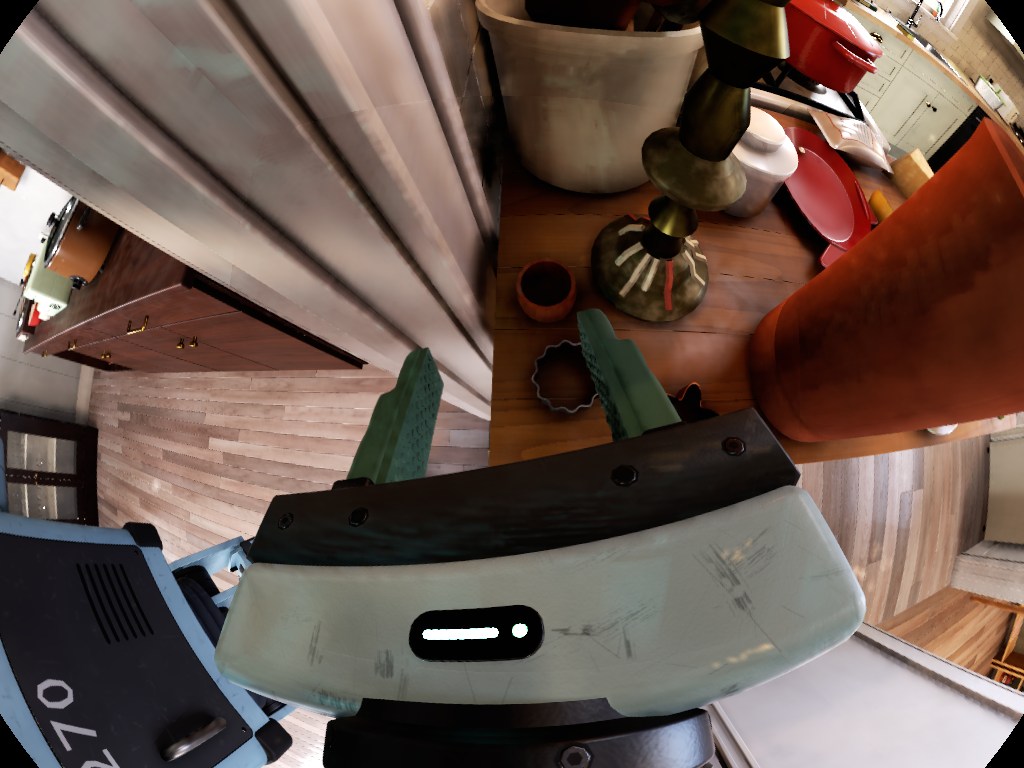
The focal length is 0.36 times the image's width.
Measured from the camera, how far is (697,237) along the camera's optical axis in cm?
28.4

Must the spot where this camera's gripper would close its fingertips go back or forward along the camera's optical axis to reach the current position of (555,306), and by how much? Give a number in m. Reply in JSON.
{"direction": "forward", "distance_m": 0.108}

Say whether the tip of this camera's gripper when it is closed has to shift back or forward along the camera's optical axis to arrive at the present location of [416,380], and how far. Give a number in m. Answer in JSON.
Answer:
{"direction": "back", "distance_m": 0.023}

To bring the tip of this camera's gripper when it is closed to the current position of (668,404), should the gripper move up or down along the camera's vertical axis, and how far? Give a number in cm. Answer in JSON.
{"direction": "down", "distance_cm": 2.0}

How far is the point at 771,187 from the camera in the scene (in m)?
0.231

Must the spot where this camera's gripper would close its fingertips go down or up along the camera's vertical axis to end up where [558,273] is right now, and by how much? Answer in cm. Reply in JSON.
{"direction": "up", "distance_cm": 7.3}

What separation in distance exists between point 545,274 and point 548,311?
4.5 centimetres

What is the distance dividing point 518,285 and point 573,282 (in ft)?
0.134

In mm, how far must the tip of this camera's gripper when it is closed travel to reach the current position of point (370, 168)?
93

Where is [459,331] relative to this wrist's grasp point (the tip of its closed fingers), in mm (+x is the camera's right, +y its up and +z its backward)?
(-42, 29, -151)

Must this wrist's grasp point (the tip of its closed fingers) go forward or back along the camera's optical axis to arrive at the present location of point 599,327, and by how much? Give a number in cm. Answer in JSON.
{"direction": "back", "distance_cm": 2.5}

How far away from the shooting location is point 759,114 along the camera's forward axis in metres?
0.204

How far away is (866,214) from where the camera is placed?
0.807 ft

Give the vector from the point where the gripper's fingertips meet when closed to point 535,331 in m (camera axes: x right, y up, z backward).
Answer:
(0.021, 0.027, -0.133)

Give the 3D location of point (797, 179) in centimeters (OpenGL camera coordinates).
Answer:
(32.2, 23.0, -27.9)

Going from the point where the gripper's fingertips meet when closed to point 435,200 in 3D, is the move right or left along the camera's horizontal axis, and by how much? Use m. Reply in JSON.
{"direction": "left", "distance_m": 0.040}

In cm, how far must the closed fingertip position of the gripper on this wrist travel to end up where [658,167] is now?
12.5

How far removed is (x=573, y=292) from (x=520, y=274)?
0.138ft

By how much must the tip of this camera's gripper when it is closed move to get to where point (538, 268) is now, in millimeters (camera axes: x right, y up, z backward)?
(23, 76, -125)

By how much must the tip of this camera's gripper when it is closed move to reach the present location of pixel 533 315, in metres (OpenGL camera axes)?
(0.018, 0.037, -0.122)
